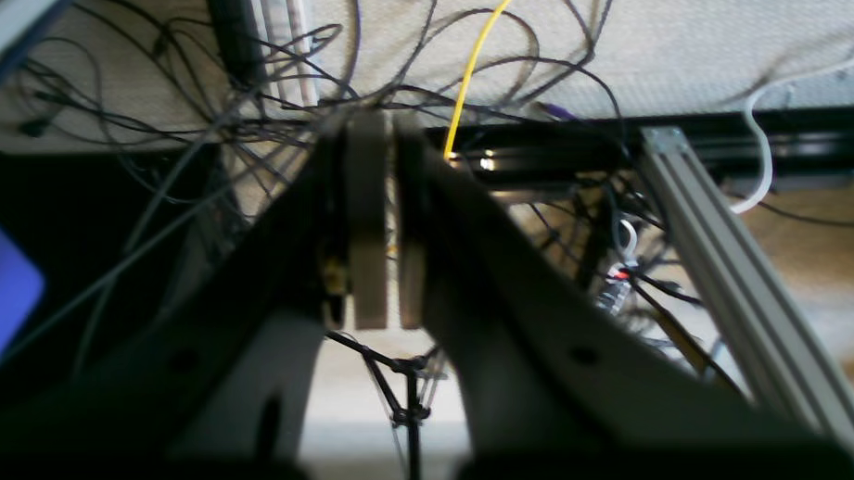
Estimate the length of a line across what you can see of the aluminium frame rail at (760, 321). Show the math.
Real size ~ 8.4 cm
Edges: (727, 344), (791, 301)
Size in the image = sqrt((791 - 727)**2 + (344 - 301)**2) = 77 px
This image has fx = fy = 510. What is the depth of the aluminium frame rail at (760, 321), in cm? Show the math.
Distance from the camera = focal length * real size / size in the image = 510 * 8.4 / 77 = 55.6 cm
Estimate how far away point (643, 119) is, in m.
0.754
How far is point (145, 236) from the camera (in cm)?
67.2
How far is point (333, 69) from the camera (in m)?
0.679
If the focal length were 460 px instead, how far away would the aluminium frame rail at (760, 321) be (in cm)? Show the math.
Distance from the camera = focal length * real size / size in the image = 460 * 8.4 / 77 = 50.2 cm
